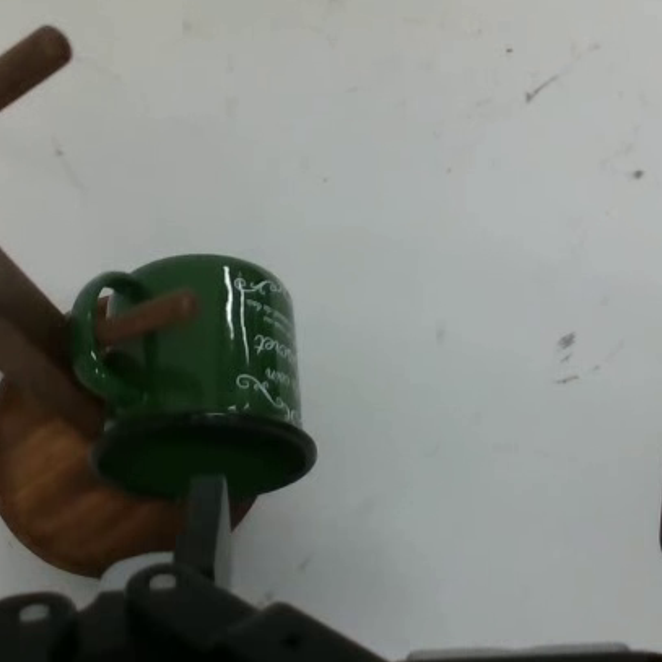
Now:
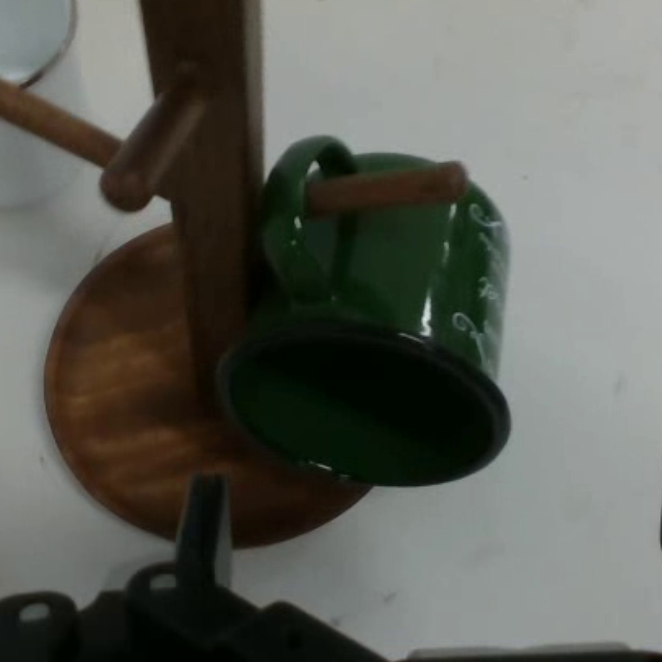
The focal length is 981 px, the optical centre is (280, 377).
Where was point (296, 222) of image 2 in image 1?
[93, 355]
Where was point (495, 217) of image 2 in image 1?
[260, 278]
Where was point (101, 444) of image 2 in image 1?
[47, 523]
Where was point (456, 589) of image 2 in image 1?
[353, 541]
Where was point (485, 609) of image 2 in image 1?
[379, 549]
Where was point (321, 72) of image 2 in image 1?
[135, 145]
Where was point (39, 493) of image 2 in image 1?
[17, 572]
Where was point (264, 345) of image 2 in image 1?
[111, 443]
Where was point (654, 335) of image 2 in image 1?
[461, 281]
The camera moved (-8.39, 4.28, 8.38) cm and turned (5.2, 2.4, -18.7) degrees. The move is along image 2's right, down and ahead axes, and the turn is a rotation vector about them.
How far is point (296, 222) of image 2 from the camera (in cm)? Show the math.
In image 1: (93, 355)
Lens distortion: small
Corrected for the turn = (93, 355) rotated by (-5.2, -2.4, 18.7) degrees = (54, 377)
Disparity in x = 54 − 296 = -242 px
Pixels from centre = 54 − 280 = -226 px
Depth = (focal length × move right − pixels from centre × move ahead) / disparity = (981 × (-8.39) − (-226) × 8.38) / (-242) = (-8230.59 − (-1893.88)) / (-242) = -6336.71 / (-242) = 26.2 cm
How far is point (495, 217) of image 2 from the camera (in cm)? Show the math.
In image 1: (260, 278)
Lens distortion: small
Corrected for the turn = (260, 278) rotated by (-5.2, -2.4, 18.7) degrees = (238, 358)
Disparity in x = 238 − 495 = -257 px
Pixels from centre = 238 − 280 = -42 px
Depth = (focal length × move right − pixels from centre × move ahead) / disparity = (981 × (-8.39) − (-42) × 8.38) / (-257) = (-8230.59 − (-351.96)) / (-257) = -7878.63 / (-257) = 30.7 cm
